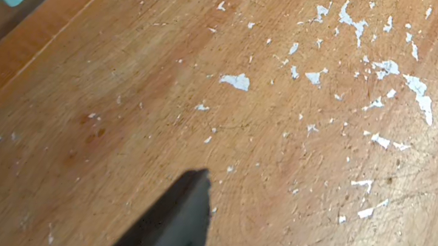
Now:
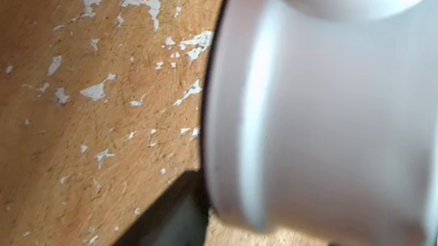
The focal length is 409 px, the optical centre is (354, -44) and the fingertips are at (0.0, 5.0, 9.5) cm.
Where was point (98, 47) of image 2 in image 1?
[320, 45]
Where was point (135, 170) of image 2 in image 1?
[329, 149]
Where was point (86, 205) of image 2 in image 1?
[295, 161]
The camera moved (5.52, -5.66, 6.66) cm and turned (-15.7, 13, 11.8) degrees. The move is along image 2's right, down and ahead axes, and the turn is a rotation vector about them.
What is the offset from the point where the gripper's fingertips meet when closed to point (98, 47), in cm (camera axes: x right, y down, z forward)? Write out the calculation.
In image 1: (320, 45)
Lens distortion: small
With the camera's turn undone = (320, 45) rotated by (15.7, -13, -11.8) degrees = (233, -52)
Shift in x = 233 - 98 = 135 px
Pixels from centre = 233 - 354 = -121 px
Depth = (focal length * move right - pixels from centre * move ahead) / shift = (409 * 5.52 - (-121) * 6.66) / 135 = (2257.68 - (-805.86)) / 135 = 3063.54 / 135 = 22.7 cm
Right of the camera: about -14.3 cm
Down from the camera: about 4.7 cm
From the fingertips = (right, down, depth) - fingertips = (-14.3, 4.7, 22.7) - (0.0, 5.0, 9.5) = (-14.3, -0.3, 13.2) cm
Between the fingers? no
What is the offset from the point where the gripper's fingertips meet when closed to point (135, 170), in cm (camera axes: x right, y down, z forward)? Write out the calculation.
In image 1: (329, 149)
Lens distortion: small
With the camera's turn undone = (329, 149) rotated by (15.7, -13, -11.8) degrees = (267, 39)
Shift in x = 267 - 135 = 132 px
Pixels from centre = 267 - 354 = -87 px
Depth = (focal length * move right - pixels from centre * move ahead) / shift = (409 * 5.52 - (-87) * 6.66) / 132 = (2257.68 - (-579.42)) / 132 = 2837.1 / 132 = 21.5 cm
Right of the camera: about -11.6 cm
Down from the camera: about 10.6 cm
From the fingertips = (right, down, depth) - fingertips = (-11.6, 10.6, 21.5) - (0.0, 5.0, 9.5) = (-11.6, 5.6, 12.0) cm
Between the fingers? no
